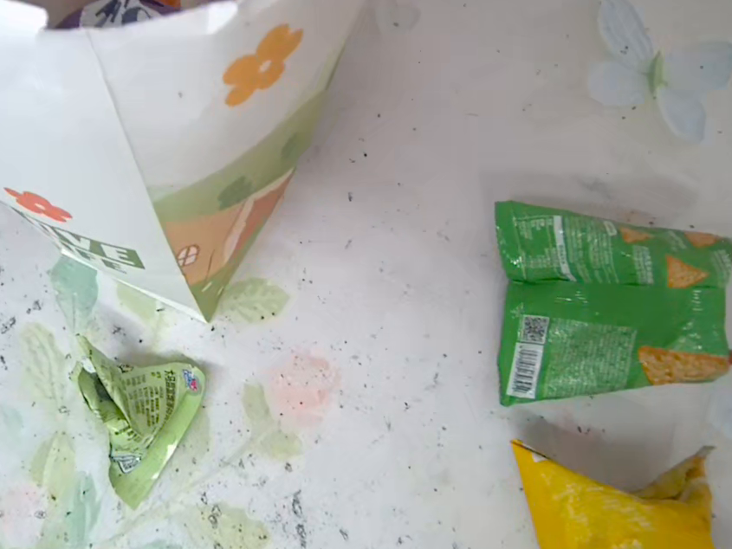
Euclidean distance the small pale green packet at pixel (140, 414) to the spot at (566, 432) (cm) = 27.0
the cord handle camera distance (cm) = Not visible.
